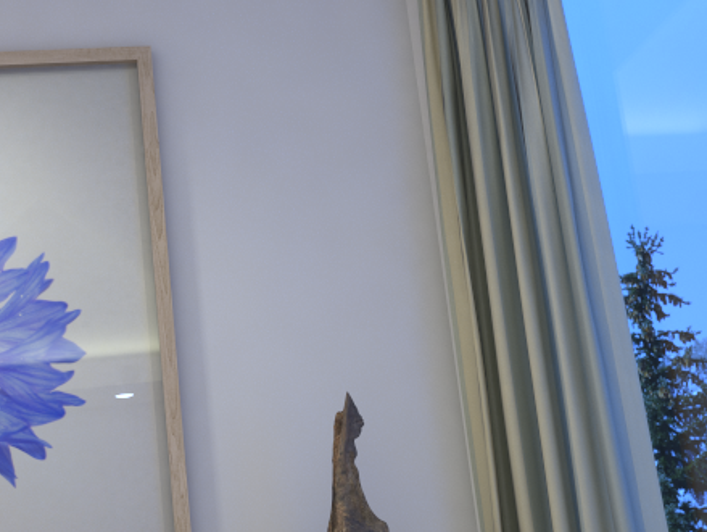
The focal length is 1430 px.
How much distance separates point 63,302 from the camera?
291 centimetres

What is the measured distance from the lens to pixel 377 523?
8.87ft

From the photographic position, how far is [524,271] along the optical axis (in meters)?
2.84

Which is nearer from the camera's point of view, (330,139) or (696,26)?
(696,26)

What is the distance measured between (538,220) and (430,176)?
348mm

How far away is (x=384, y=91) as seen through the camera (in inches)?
124

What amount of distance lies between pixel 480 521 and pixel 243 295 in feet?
2.19

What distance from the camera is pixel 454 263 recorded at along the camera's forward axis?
118 inches

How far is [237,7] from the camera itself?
3.14 meters

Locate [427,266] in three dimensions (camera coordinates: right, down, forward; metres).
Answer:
(0.16, 0.00, 3.06)

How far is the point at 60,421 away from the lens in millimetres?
2854

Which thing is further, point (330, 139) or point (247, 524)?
point (330, 139)

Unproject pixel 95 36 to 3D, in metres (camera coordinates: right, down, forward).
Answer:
(-0.55, -0.49, 3.07)

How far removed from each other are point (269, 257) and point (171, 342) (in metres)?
0.28

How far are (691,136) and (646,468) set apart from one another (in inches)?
26.6

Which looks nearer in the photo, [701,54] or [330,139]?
[701,54]

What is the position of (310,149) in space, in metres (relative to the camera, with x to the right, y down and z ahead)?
(-0.09, -0.25, 3.08)

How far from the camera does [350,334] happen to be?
2.99m

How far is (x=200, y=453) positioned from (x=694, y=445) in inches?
38.5

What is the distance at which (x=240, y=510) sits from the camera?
9.43ft

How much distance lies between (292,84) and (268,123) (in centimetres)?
11
